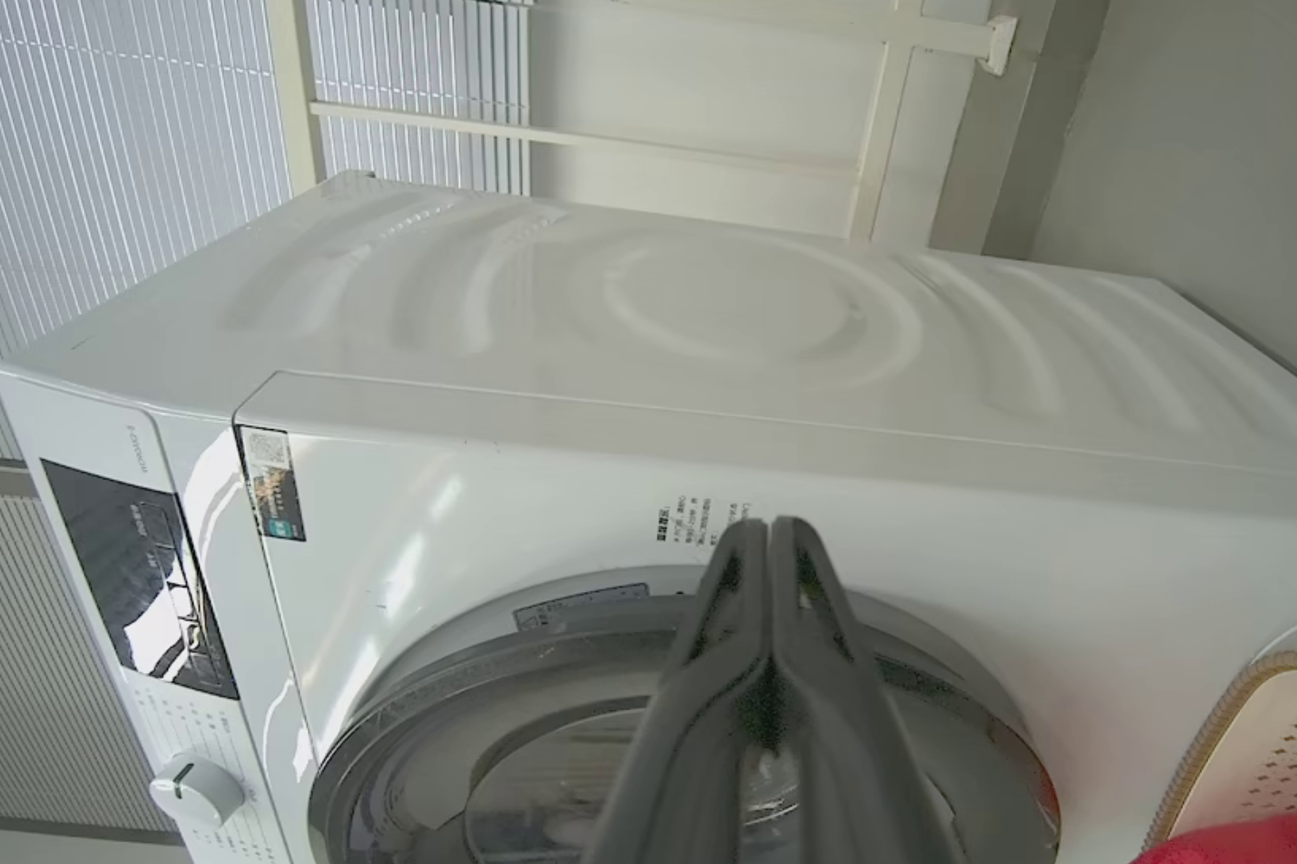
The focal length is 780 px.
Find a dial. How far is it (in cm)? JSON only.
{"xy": [191, 791], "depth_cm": 49.3}
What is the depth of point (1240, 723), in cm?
46.3
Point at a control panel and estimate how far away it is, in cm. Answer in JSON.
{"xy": [134, 575], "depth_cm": 43.1}
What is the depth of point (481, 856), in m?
0.551
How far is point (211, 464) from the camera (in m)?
0.389
